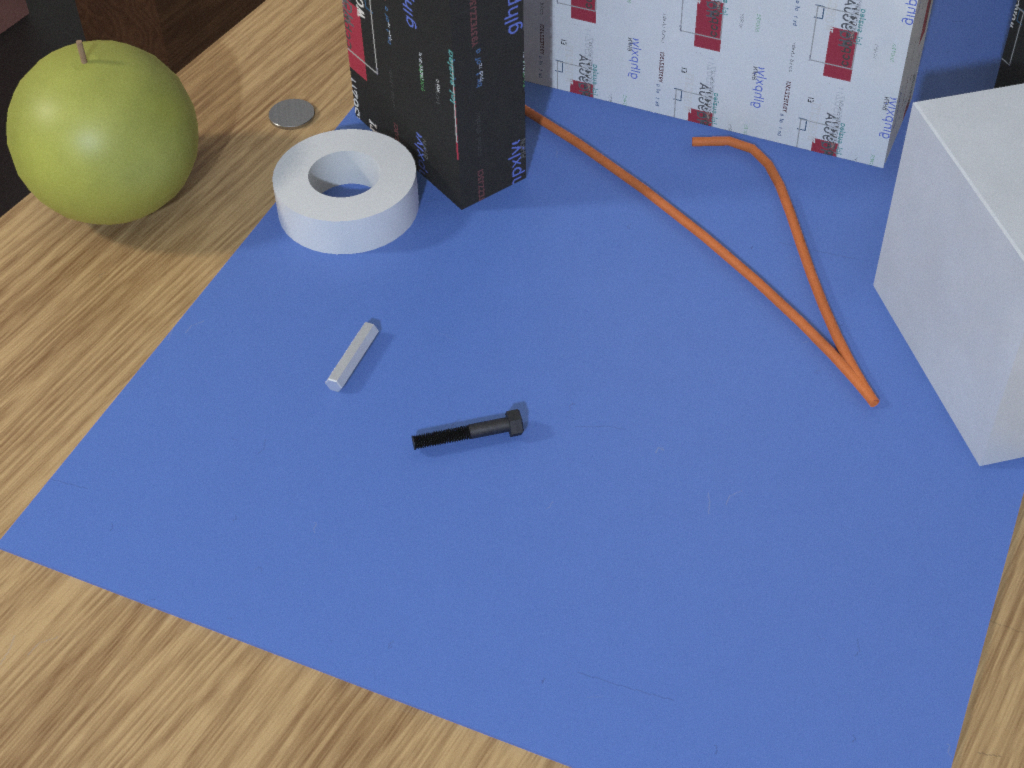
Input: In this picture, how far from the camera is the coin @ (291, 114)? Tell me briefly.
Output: Close to 72.3 centimeters.
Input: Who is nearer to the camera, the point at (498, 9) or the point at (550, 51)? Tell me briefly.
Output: The point at (498, 9).
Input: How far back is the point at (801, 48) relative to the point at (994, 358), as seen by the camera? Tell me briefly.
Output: By about 12.0 centimeters.
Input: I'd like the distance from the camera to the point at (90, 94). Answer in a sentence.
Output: The depth is 62.2 centimeters.
